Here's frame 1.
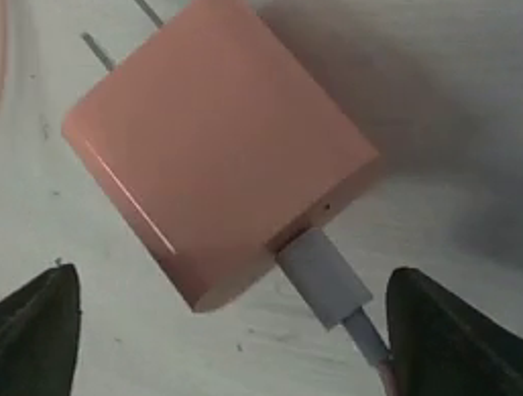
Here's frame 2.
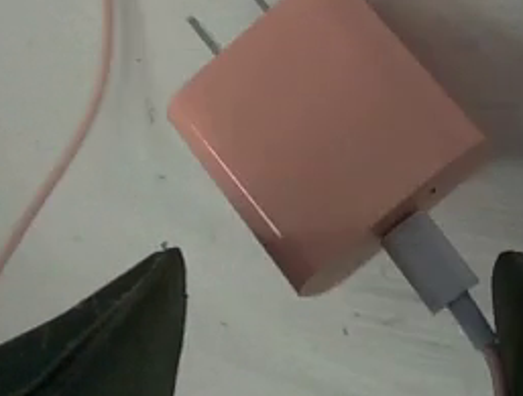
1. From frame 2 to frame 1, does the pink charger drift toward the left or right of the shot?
Left.
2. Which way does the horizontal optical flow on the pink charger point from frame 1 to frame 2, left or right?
Right.
